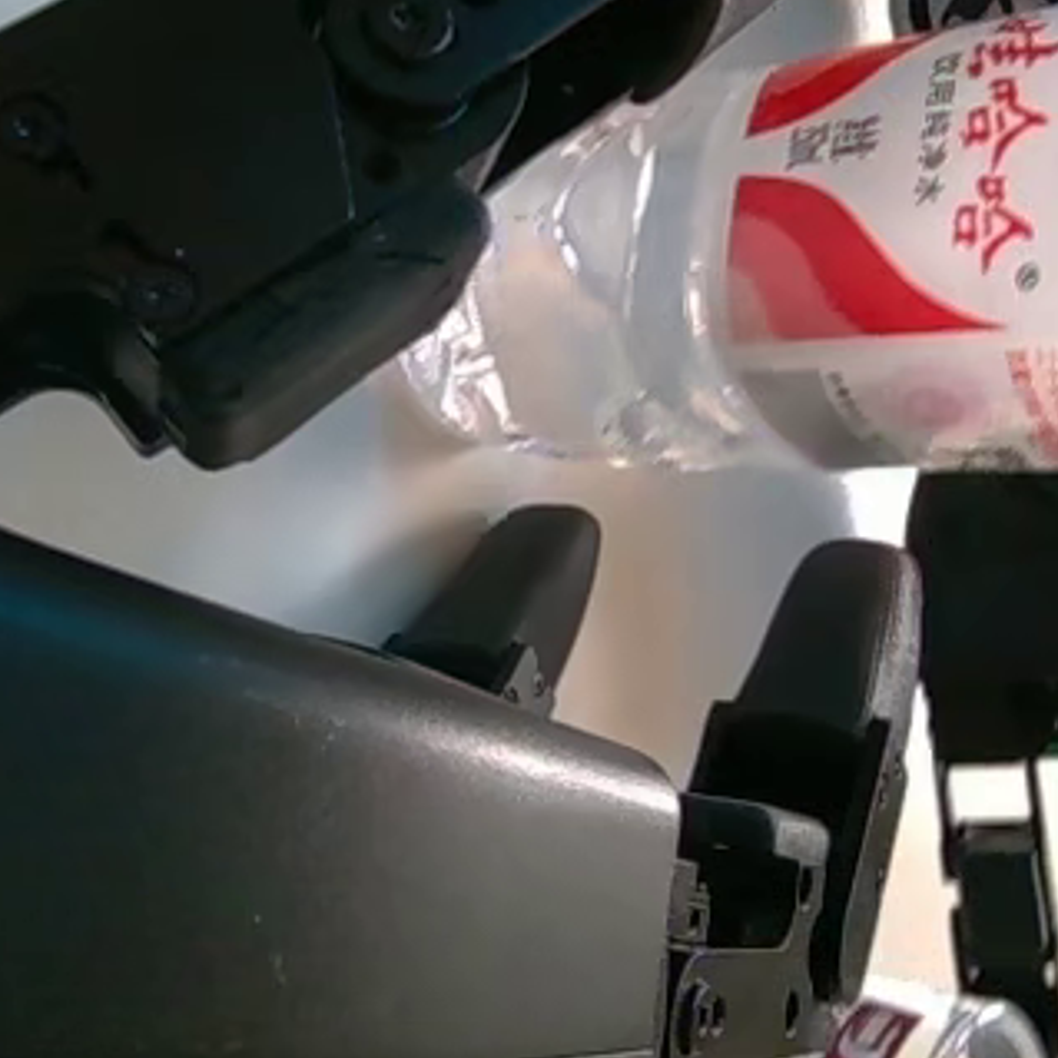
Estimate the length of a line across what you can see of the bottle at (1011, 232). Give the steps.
Physical size ~ 5.3 cm
Edge pixels: (1010, 464), (1013, 17)
Size in the image = sqrt((1013 - 1010)**2 + (464 - 17)**2) = 447 px
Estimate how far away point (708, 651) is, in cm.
25.4
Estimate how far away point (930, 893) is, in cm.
32.7
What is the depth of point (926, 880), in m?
0.326
